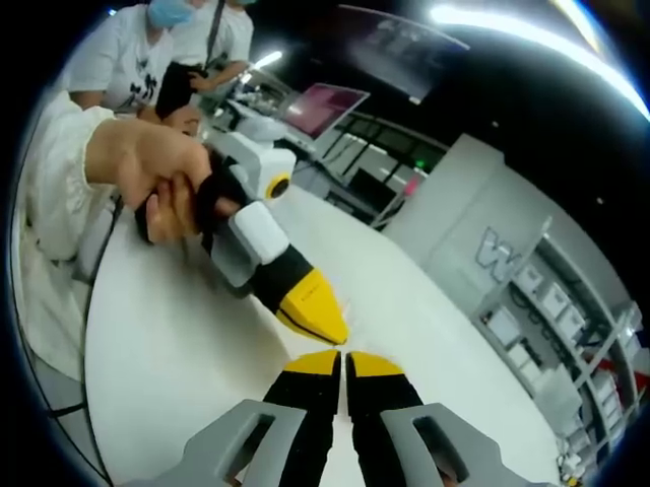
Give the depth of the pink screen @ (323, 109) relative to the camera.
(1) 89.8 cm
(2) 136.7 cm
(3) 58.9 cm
(3)
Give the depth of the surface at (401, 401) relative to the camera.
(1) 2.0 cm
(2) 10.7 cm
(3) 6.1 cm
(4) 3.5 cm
(3)
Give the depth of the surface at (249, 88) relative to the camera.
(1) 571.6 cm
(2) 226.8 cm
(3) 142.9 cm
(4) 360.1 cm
(4)
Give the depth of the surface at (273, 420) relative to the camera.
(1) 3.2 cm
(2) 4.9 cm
(2)
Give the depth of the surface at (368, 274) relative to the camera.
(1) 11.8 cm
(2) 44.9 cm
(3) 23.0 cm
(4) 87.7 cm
(2)
